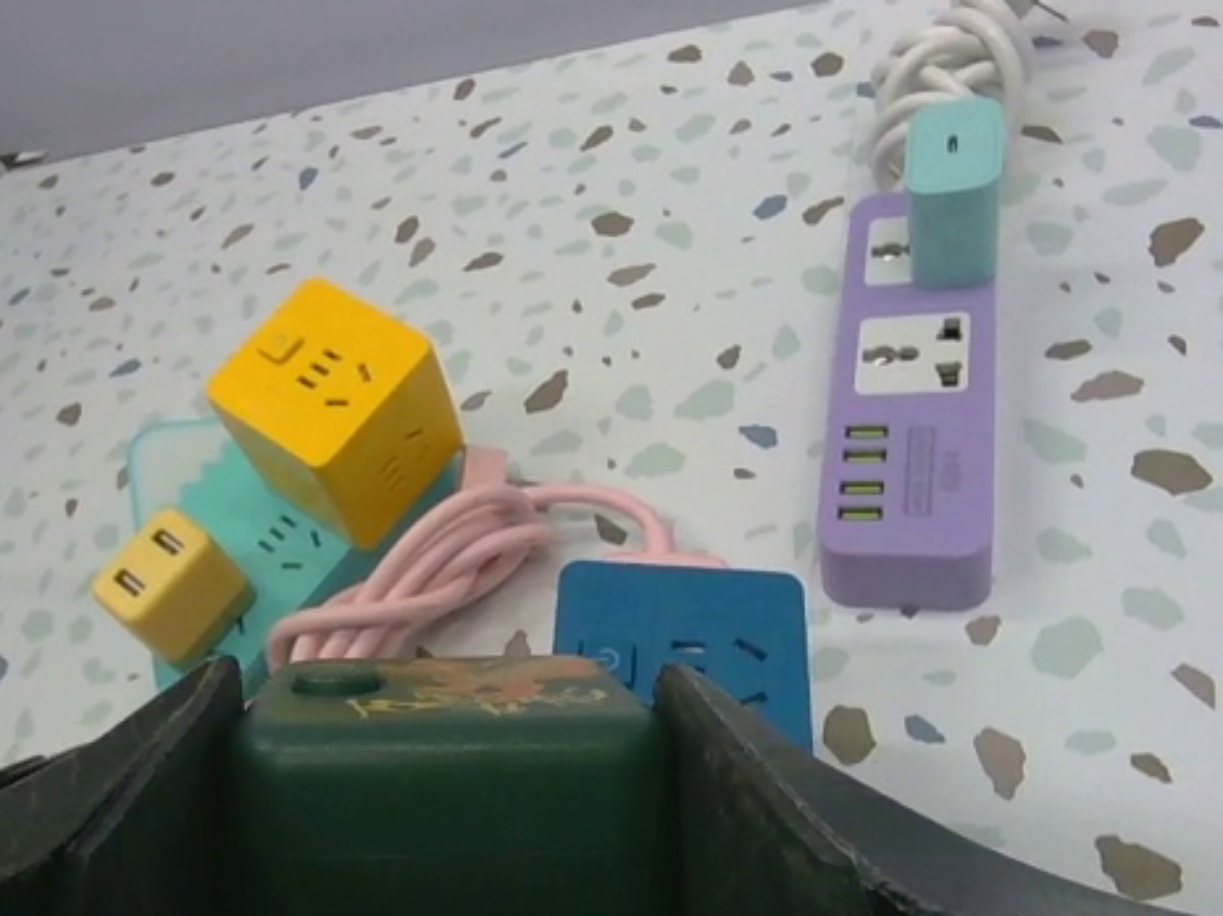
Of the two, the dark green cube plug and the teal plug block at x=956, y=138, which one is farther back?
the teal plug block
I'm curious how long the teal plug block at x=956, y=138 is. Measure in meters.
0.058 m
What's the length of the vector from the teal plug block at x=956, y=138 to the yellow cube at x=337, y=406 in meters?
0.212 m
